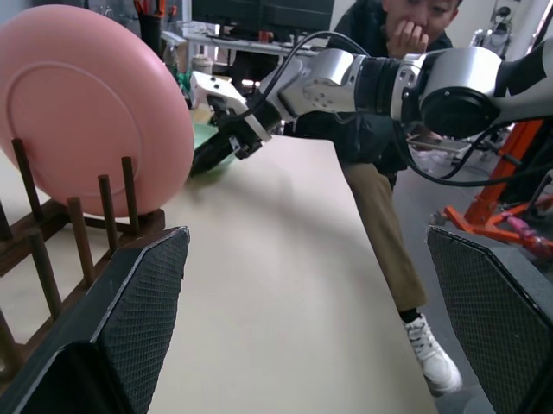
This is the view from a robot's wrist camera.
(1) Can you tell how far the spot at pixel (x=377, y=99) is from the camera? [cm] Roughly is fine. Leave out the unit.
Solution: 38
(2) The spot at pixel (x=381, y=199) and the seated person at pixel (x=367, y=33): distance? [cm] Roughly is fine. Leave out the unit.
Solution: 45
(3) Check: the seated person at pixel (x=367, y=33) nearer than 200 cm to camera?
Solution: yes
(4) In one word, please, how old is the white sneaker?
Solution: Unknown
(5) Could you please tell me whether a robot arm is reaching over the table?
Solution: Yes, it is.
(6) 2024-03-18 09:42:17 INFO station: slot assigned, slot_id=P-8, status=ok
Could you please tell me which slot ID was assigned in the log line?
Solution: Slot P-8
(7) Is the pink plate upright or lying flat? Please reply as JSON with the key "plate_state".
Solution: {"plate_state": "upright"}
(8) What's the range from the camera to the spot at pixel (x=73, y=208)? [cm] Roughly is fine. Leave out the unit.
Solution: 25
